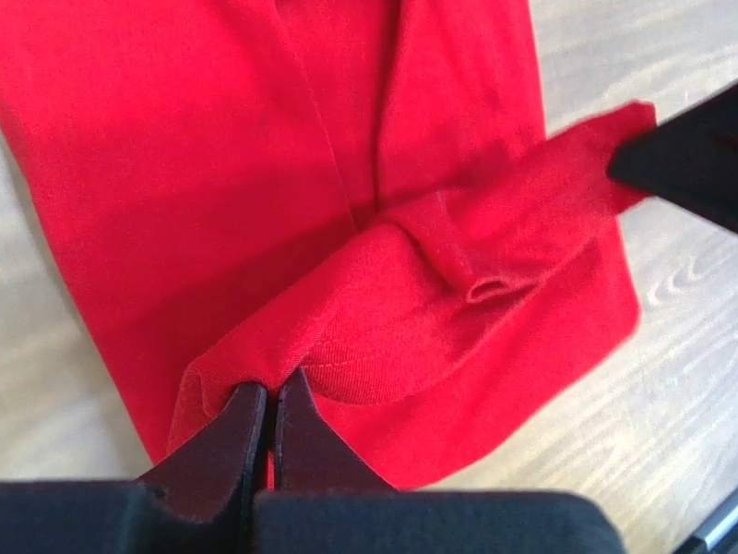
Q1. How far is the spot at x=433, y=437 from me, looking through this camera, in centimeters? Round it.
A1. 26

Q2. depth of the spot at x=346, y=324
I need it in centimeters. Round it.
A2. 18

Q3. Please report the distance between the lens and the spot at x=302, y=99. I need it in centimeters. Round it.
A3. 22

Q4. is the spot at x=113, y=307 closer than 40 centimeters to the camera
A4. Yes

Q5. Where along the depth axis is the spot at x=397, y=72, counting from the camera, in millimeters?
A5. 243

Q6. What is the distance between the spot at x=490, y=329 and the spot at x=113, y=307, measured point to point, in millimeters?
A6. 128

